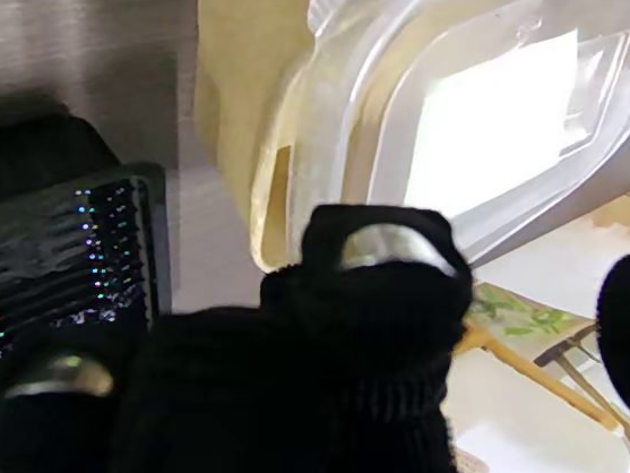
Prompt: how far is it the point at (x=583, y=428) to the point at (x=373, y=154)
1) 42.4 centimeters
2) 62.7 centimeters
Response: 1)

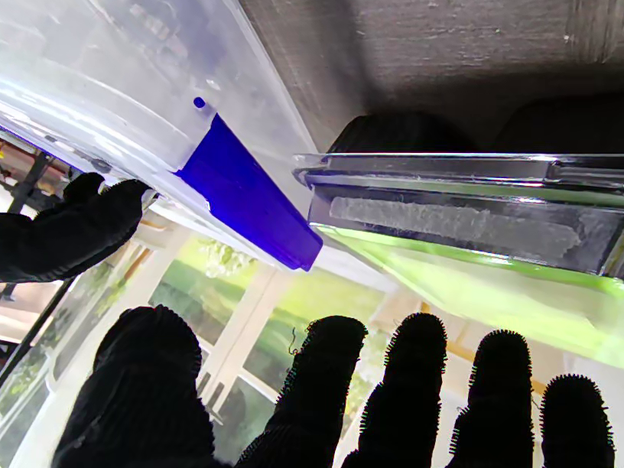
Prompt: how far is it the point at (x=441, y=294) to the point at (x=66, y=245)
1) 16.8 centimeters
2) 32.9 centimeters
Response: 1)

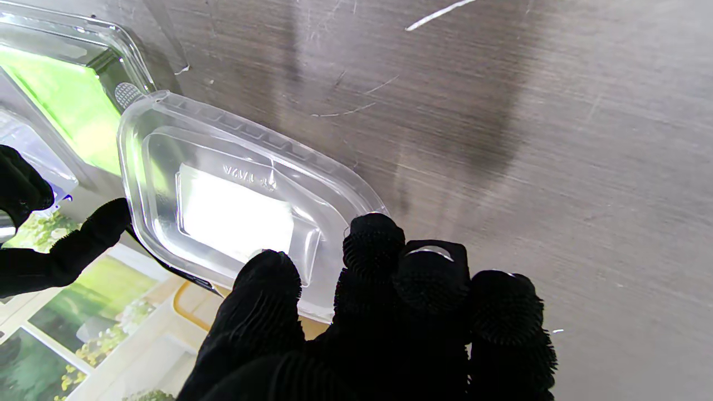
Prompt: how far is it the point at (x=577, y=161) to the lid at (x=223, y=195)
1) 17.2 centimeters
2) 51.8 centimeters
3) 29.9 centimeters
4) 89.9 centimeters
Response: 1)

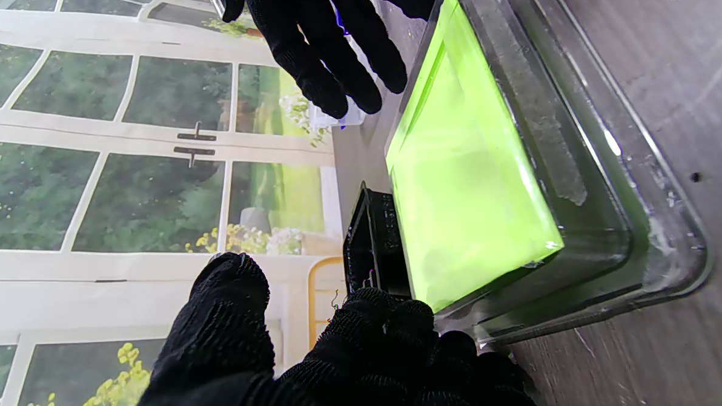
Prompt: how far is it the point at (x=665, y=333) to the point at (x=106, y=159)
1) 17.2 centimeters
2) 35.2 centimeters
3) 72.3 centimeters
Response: 3)

